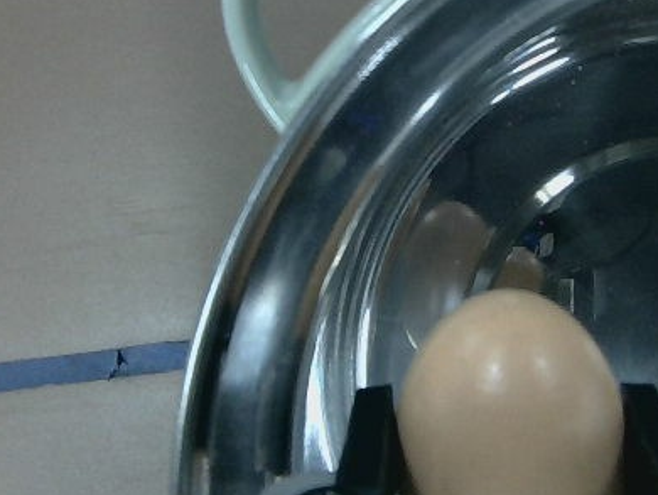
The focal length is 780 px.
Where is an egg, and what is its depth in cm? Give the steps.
Pixel: (508, 406)
Edges: (399, 423), (621, 423)
Span in the image = 621 - 399 = 222 px
Actual span ~ 3.9 cm
Distance from the camera = focal length * actual span / span in the image = 780 * 3.9 / 222 = 13.7 cm
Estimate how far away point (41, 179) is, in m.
0.270
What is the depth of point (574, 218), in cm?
27.3
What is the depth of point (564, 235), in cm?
27.3
